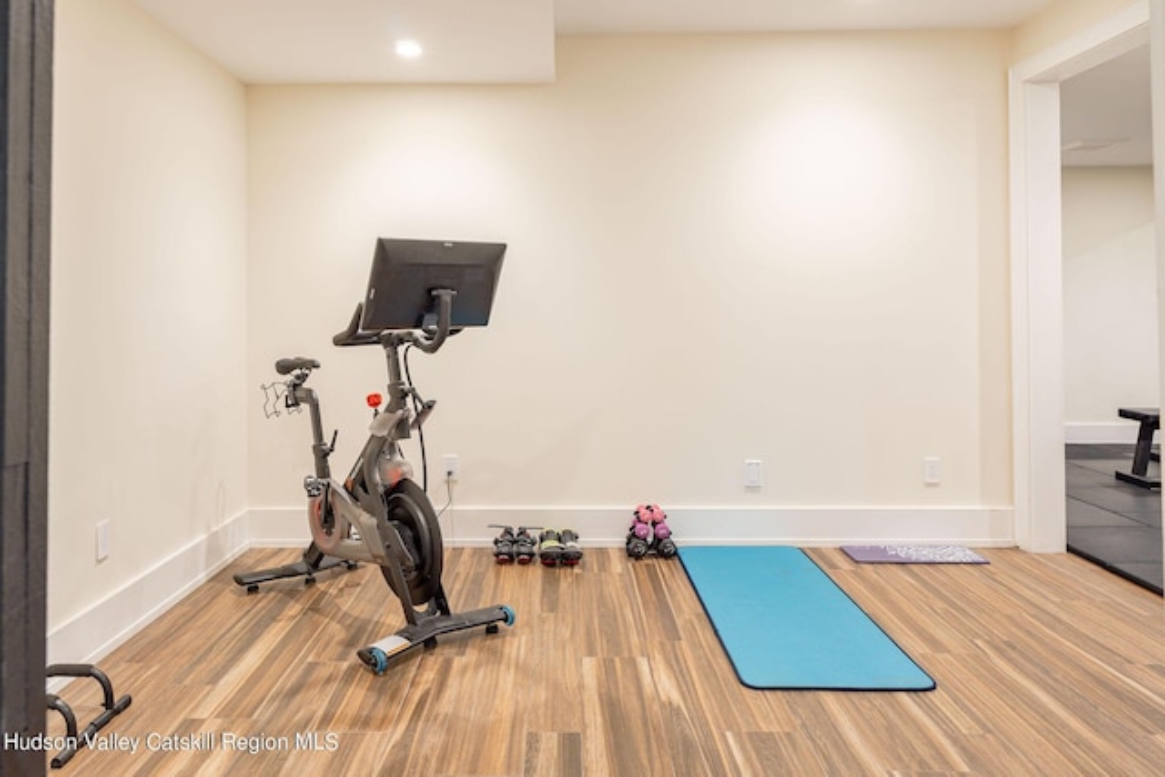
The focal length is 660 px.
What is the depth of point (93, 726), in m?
1.758
